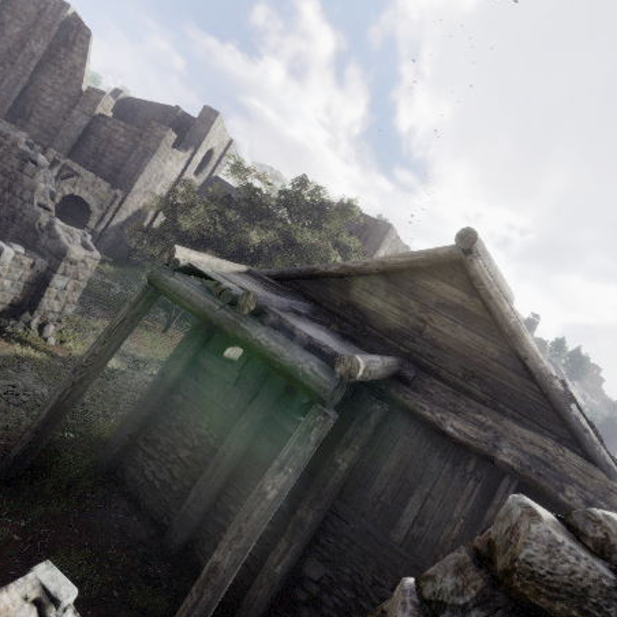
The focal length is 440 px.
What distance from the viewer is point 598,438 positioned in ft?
22.6

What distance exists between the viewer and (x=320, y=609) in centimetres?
771

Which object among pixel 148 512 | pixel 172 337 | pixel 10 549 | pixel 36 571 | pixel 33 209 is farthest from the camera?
pixel 172 337

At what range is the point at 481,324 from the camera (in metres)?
8.01

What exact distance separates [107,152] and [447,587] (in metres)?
34.1

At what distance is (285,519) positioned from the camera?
8452 millimetres

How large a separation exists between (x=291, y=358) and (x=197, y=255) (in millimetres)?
3551

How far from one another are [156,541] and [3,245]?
32.3 feet

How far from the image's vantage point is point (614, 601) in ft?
7.69

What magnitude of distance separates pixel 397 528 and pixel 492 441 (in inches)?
88.8

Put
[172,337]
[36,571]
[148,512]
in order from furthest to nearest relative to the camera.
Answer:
[172,337], [148,512], [36,571]

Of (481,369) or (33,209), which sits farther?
(33,209)

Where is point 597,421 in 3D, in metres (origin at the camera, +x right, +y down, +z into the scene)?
(46.36, 18.07, 65.84)

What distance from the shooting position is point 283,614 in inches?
312

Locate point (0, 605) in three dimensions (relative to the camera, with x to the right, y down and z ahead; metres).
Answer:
(-2.63, 2.57, 3.98)

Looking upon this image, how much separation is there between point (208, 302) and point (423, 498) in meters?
5.19

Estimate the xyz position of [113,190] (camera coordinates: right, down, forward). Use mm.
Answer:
(-12481, -7656, 29784)

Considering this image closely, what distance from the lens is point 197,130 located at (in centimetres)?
3530

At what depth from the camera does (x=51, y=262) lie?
49.2ft

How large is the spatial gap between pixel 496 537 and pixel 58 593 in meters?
4.05

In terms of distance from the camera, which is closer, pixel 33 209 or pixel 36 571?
pixel 36 571

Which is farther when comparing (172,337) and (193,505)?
(172,337)

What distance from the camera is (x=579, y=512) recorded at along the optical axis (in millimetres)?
2873
